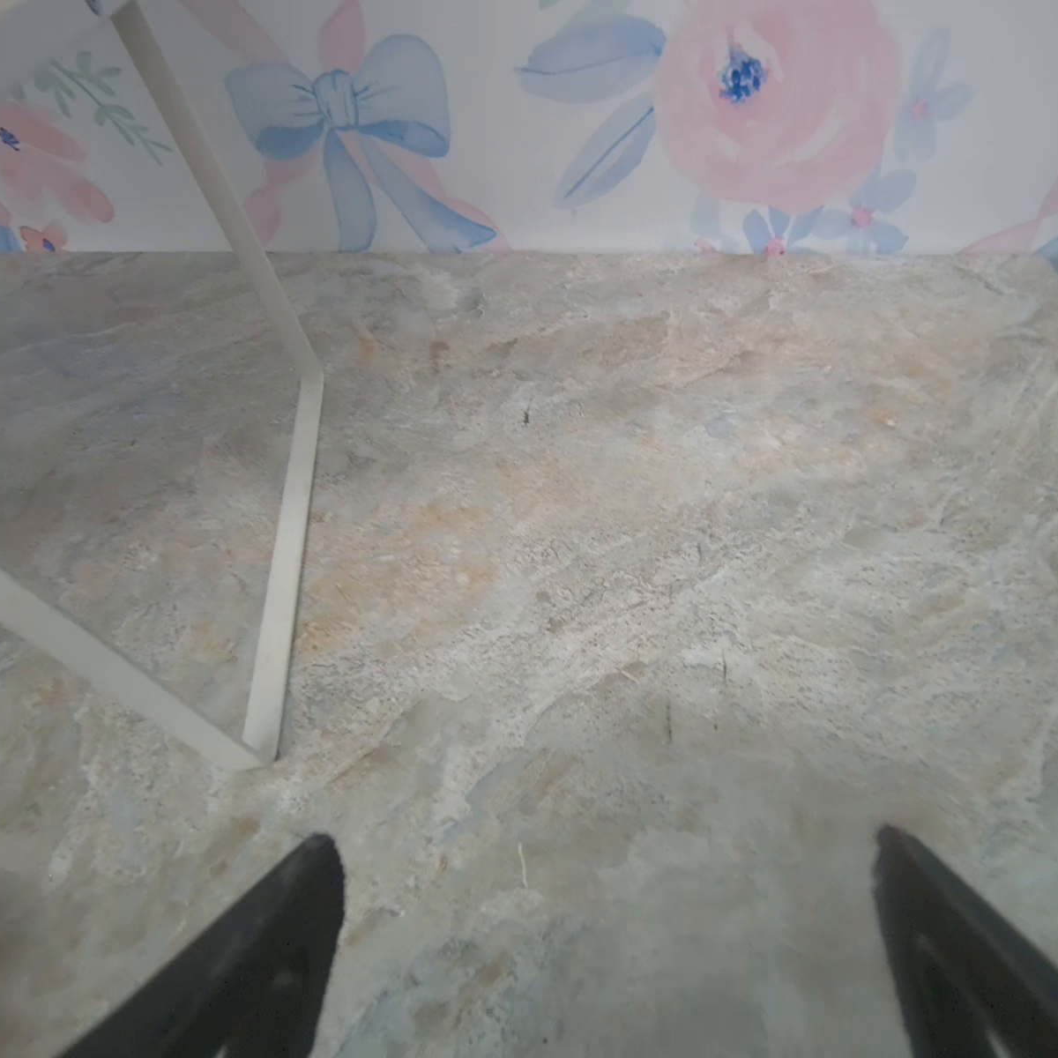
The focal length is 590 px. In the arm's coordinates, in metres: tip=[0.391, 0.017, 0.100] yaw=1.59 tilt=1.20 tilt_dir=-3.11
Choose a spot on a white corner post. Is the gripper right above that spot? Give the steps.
White corner post: pixel (23, 611)
Going straight down, the gripper lands at: (613, 962)
Offset right in the image ≈ -0.118 m
Offset up in the image ≈ 0.045 m
Image right, in the arm's axes = (cos(yaw), sin(yaw)) = (cos(1.59), sin(1.59)) = (-0.019, 1.000)
Image up, in the arm's axes = (-sin(yaw), cos(yaw)) = (-1.000, -0.019)
Move = offset right × image right + offset up × image up = -0.118 × (-0.019, 1.000) + 0.045 × (-1.000, -0.019) = (-0.043, -0.119) m
Target = tip + move = (0.391, 0.017) + (-0.043, -0.119) = (0.348, -0.102) m
Distance to move = √((-0.043)² + (-0.119)²) = 0.127 m
Lined up (within 0.02 m)? 0.127 ≥ 0.02, so no
